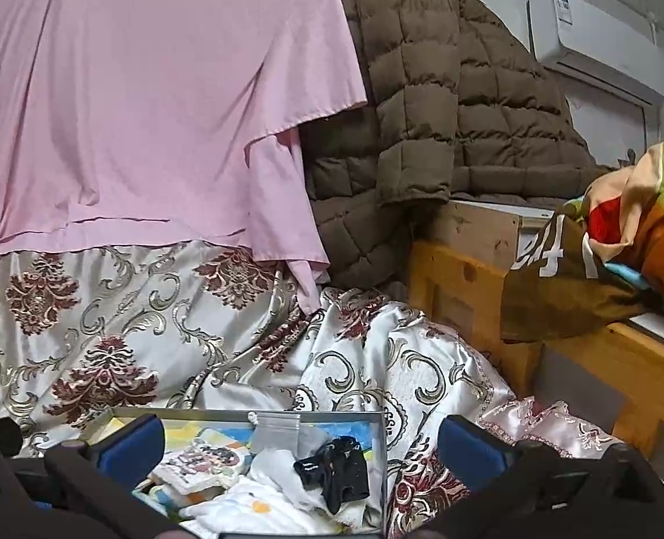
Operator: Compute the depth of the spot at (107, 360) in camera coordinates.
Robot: 53.5cm
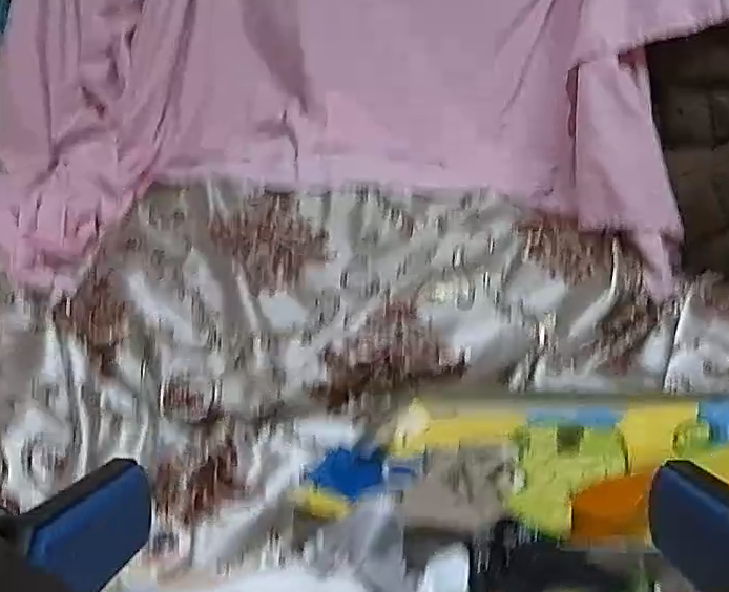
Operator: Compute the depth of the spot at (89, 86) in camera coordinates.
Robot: 126.9cm
